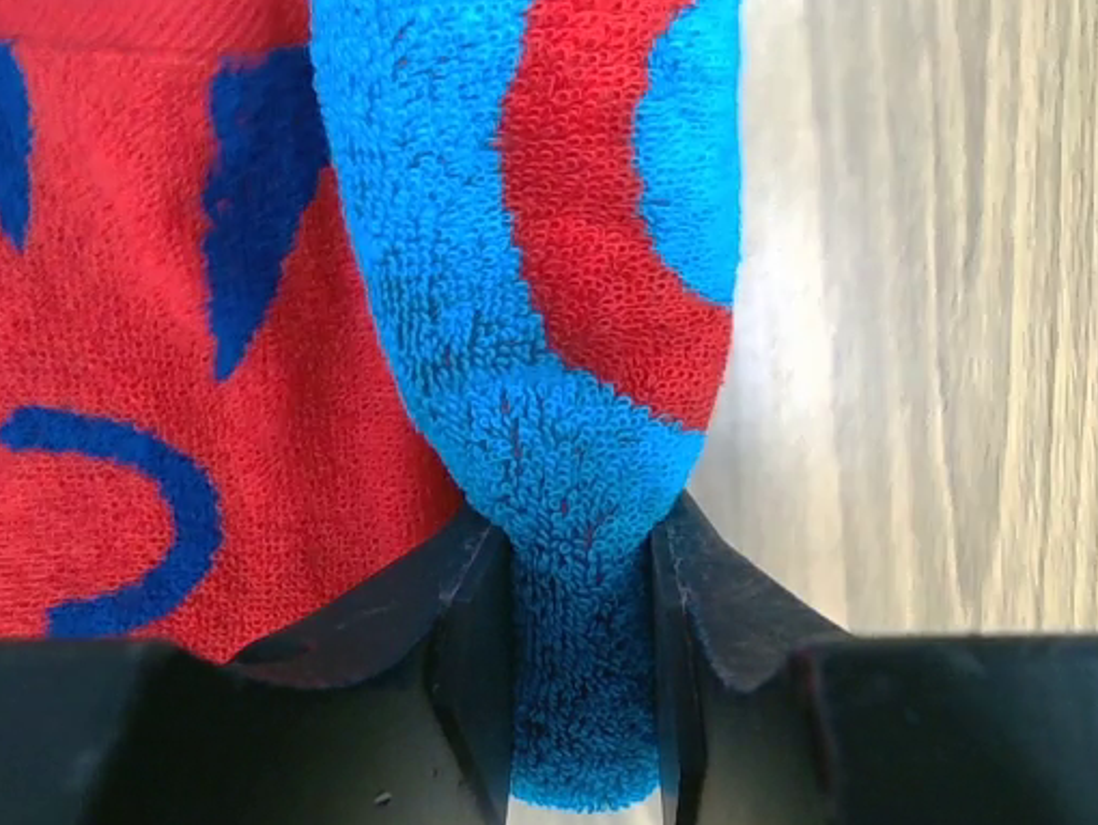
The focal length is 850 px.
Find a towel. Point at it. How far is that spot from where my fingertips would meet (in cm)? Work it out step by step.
Where the fingertips would meet: at (586, 487), depth ≈ 14.9 cm
Towel: at (524, 26), depth ≈ 9.0 cm
Ahead = object depth - fingertip depth = 9.0 - 14.9 = -5.9 cm
Right of the fingertips ≈ -0.4 cm
Down from the fingertips ≈ -5.6 cm
Distance = √(ahead² + right² + down²) = √((-5.9)² + (-0.4)² + (-5.6)²) = 8.1 cm
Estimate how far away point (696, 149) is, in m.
0.098
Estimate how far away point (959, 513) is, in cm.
17.6
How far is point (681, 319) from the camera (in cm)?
10.3
